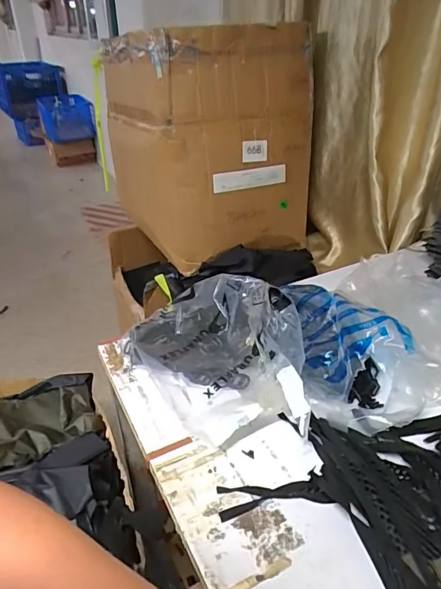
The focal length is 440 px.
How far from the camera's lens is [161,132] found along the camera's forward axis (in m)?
1.023

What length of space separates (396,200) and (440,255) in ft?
1.128

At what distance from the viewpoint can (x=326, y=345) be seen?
0.627 metres

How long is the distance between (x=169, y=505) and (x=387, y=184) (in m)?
0.951

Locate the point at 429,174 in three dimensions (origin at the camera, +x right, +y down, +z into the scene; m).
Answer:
(0.462, -0.266, 0.965)

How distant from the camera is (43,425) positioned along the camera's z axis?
97.2 centimetres

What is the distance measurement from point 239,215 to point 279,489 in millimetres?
805

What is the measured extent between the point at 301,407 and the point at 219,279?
273 mm

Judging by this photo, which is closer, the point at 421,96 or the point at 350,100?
the point at 421,96

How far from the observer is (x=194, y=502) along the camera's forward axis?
1.669ft

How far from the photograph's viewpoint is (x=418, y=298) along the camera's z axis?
77.2 cm

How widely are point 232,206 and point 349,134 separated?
15.43 inches

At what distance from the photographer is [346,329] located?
23.29 inches

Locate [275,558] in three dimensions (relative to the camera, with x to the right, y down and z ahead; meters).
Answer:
(0.057, 0.275, 0.455)

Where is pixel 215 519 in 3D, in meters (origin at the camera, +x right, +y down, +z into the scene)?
(-0.006, 0.253, 0.491)

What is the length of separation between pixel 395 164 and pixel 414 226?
0.238m

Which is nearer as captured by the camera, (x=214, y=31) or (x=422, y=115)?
(x=214, y=31)

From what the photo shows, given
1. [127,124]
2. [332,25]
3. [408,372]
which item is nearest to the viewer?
[408,372]

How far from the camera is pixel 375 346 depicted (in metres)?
0.680

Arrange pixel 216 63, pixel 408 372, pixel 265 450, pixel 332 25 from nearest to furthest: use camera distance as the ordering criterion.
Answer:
pixel 265 450, pixel 408 372, pixel 216 63, pixel 332 25

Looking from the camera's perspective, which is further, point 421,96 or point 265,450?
point 421,96

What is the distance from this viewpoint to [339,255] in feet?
4.161

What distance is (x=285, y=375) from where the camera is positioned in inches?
22.88
